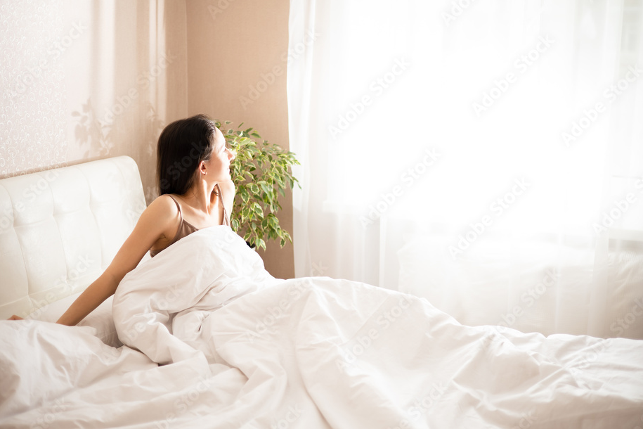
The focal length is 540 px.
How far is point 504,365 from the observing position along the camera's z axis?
139 cm

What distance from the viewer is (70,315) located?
168 cm

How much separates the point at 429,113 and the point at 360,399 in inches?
66.8

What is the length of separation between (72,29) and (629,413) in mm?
2304

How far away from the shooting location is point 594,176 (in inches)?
94.9

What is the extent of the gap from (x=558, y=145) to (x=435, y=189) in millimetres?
585

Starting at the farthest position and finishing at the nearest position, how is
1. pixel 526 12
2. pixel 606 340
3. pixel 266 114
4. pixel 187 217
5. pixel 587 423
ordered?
pixel 266 114 → pixel 526 12 → pixel 187 217 → pixel 606 340 → pixel 587 423

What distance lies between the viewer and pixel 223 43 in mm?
2983

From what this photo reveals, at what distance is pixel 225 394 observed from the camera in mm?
1367

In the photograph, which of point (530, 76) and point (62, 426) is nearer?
point (62, 426)

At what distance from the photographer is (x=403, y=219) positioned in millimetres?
2726

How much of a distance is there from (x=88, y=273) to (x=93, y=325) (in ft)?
1.53

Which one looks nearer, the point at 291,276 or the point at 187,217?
the point at 187,217

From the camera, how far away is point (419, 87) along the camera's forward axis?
8.59 feet

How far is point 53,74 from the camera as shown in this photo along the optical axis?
212 cm

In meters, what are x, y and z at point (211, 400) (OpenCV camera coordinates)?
(-0.27, 0.46, 1.35)

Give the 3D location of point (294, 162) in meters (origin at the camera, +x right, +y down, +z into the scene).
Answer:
(-0.13, -0.26, 2.70)

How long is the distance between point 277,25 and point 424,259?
145 cm

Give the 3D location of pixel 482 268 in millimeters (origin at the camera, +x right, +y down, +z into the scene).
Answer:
(774, 258, 2605)

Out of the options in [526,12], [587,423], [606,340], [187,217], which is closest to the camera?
[587,423]

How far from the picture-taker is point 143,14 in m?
2.66

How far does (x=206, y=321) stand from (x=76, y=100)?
47.3 inches

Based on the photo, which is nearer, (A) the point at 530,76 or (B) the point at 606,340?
(B) the point at 606,340
